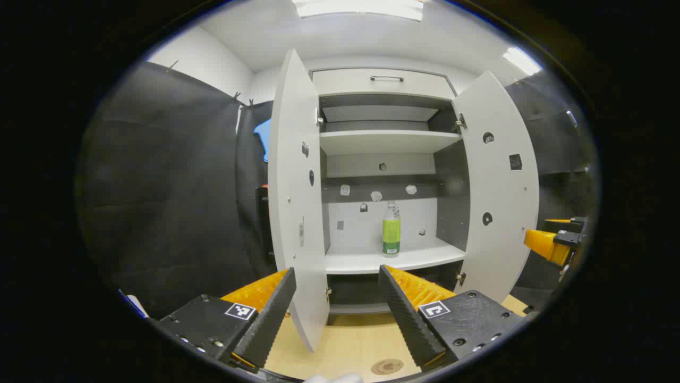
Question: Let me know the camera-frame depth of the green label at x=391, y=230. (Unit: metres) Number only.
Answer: 0.520

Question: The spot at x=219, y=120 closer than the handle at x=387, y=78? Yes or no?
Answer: no

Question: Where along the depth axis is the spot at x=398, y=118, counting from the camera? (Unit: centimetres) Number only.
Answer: 64.8

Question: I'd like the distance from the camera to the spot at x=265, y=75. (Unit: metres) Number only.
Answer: 1.042

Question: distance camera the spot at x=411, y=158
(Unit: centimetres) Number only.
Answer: 68.6

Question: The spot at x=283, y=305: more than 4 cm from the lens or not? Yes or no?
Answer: yes

